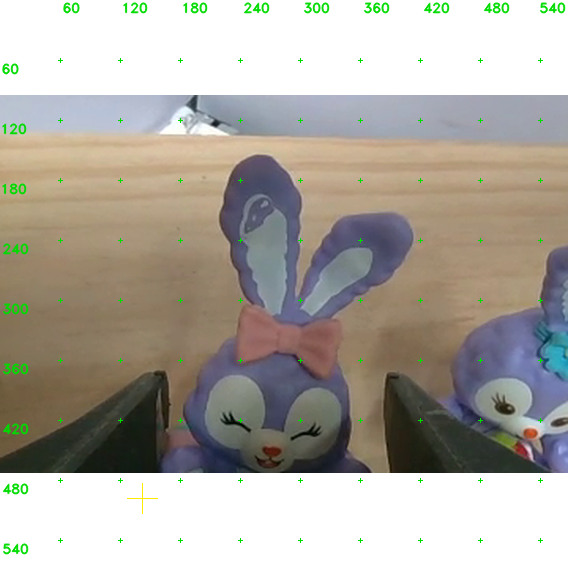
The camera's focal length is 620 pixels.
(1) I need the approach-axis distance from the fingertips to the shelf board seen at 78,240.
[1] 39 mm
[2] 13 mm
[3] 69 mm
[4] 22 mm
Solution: [3] 69 mm
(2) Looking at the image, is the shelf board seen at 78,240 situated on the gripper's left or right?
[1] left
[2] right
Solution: [1] left
